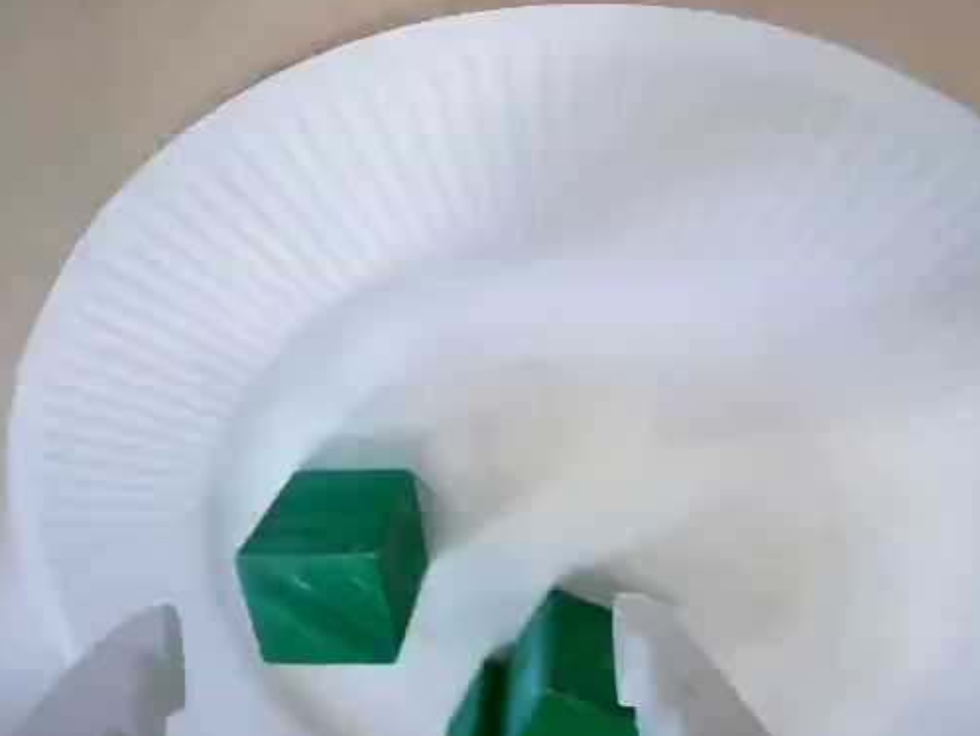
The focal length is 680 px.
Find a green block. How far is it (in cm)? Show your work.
Location: (331, 563)
Endpoints: (331, 471), (331, 662)
Apparent span = 662 - 471 = 191 px
True span ≈ 2.8 cm
Depth = focal length × true span / apparent span = 680 × 2.8 / 191 = 10.0 cm
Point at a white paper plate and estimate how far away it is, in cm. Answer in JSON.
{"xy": [693, 239], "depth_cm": 9.1}
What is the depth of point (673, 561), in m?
0.12
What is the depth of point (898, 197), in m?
0.08
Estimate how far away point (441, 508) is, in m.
0.12
